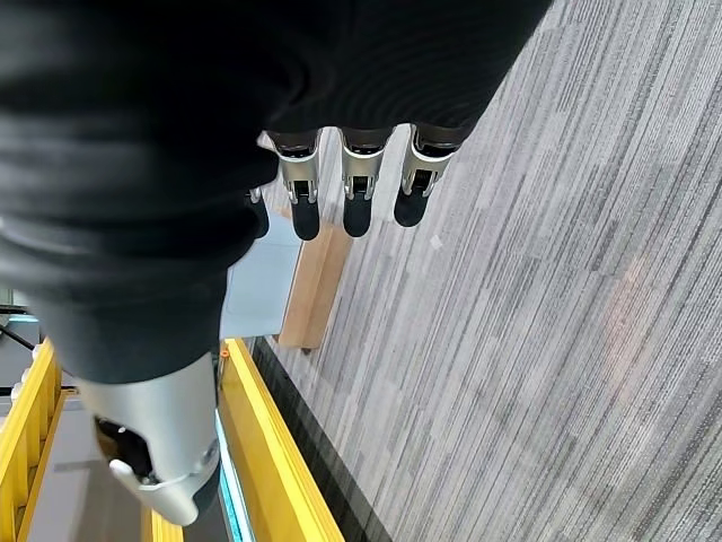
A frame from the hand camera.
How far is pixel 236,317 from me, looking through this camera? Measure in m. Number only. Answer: 0.923
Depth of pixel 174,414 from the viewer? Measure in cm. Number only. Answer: 6.9
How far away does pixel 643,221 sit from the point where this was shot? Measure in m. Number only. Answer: 0.446
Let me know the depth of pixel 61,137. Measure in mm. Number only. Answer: 43
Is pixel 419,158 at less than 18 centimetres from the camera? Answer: Yes.
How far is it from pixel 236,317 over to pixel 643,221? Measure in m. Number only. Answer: 0.825
